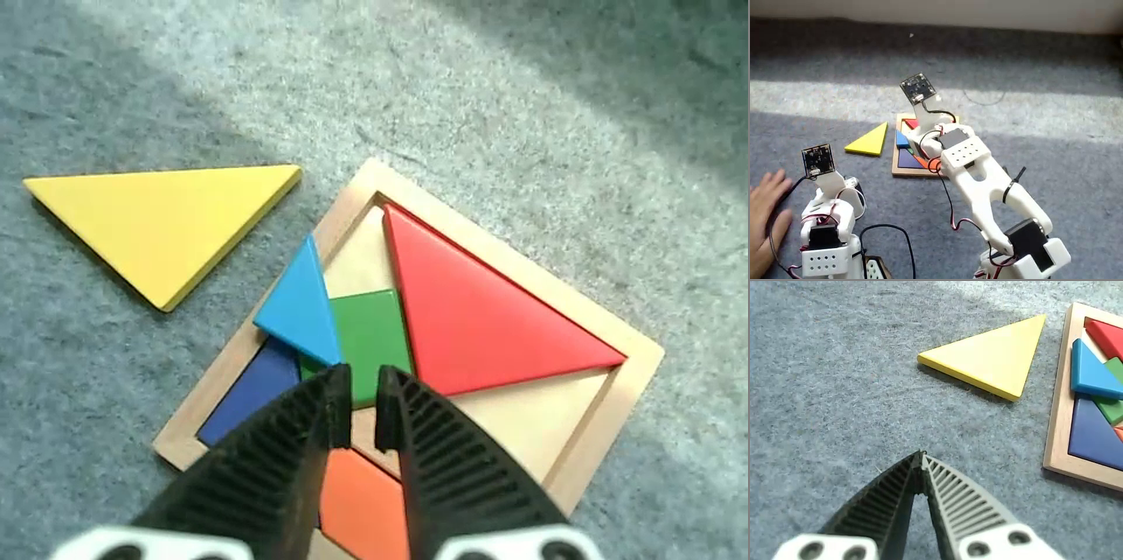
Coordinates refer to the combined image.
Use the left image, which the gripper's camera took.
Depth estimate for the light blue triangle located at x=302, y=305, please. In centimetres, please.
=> 16.5cm
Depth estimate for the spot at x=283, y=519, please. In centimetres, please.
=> 7.1cm
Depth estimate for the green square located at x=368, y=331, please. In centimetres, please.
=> 17.2cm
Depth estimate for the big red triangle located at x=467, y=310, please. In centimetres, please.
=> 17.5cm
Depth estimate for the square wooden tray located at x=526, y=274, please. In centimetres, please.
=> 17.9cm
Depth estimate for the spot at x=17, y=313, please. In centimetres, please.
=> 18.0cm
